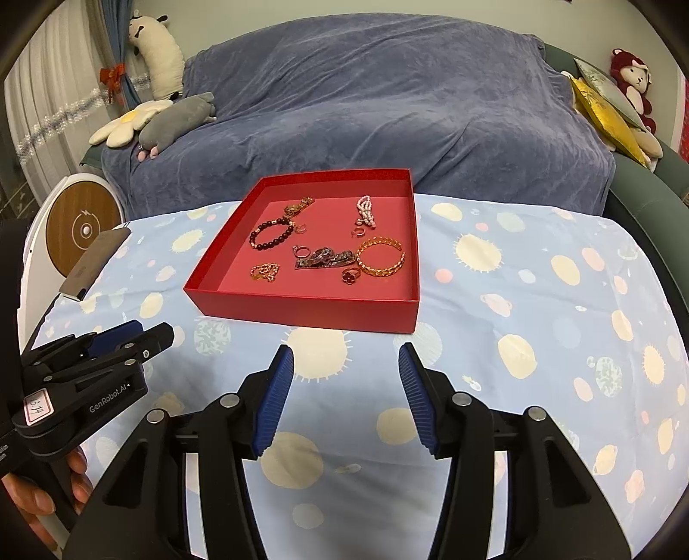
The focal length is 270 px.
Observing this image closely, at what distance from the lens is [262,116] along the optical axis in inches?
36.43

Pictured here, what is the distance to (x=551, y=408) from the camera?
166 millimetres

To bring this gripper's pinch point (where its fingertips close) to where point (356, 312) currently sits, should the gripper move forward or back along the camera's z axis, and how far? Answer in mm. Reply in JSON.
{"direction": "forward", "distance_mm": 96}

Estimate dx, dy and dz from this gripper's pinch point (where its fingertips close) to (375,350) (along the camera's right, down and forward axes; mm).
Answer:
(27, 28, 108)

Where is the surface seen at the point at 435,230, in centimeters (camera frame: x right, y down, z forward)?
(12.1, -6.5, 33.5)

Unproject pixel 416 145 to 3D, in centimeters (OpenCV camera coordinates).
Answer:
(21.4, -40.1, 70.4)

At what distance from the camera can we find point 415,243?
0.248 meters

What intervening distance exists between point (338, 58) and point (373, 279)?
1.123 metres

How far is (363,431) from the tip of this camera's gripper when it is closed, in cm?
10.4

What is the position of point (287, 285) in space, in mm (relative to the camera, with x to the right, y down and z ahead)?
(-65, 6, 300)

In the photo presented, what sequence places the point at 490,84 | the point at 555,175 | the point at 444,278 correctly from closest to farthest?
the point at 444,278, the point at 555,175, the point at 490,84

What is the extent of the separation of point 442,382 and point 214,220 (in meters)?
0.454

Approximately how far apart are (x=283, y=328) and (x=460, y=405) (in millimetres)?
215

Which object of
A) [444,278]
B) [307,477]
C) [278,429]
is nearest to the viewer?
[307,477]

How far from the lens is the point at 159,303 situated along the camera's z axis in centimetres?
30.1

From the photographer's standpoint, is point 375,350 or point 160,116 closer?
point 375,350

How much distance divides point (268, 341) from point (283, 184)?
266mm

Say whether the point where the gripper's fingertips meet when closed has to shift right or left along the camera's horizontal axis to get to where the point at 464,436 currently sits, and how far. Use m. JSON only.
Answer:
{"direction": "right", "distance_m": 0.031}

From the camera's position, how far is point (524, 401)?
177 millimetres

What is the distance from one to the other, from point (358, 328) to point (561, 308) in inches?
9.47

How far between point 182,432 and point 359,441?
0.157 meters

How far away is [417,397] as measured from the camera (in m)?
0.087

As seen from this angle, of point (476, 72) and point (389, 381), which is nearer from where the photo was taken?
point (389, 381)

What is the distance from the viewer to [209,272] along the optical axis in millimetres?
292

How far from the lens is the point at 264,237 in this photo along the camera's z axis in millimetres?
368

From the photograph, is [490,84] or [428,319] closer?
[428,319]

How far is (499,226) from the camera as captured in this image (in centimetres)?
33.4
